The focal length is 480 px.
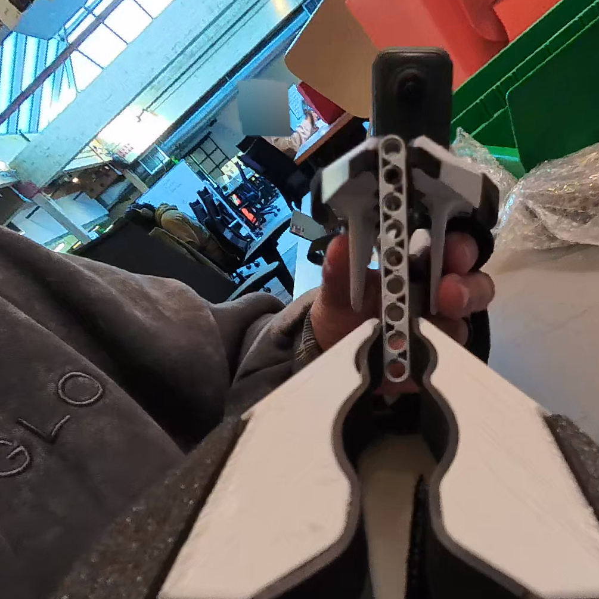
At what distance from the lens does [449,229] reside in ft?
0.72

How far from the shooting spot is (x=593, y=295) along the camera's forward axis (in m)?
0.28

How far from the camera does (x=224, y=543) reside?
0.228 ft

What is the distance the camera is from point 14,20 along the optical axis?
429.6 centimetres

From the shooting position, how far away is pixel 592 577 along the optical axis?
0.174ft

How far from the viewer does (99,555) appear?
2.82 inches

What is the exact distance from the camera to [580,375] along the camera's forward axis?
0.23 m
